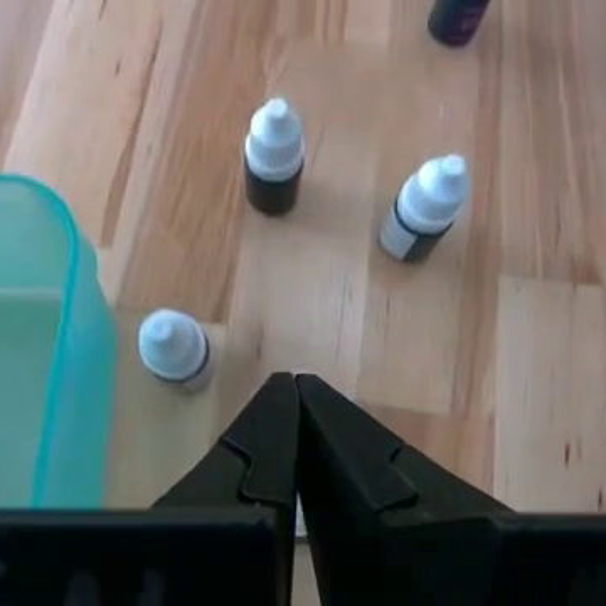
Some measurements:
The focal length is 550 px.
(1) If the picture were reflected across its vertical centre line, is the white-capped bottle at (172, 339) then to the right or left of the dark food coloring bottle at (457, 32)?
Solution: right
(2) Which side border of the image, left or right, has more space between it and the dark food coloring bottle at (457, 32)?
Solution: left
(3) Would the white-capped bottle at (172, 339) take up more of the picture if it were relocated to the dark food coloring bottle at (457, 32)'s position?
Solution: no
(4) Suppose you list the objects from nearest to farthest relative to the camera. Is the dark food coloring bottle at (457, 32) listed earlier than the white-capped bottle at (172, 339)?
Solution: no
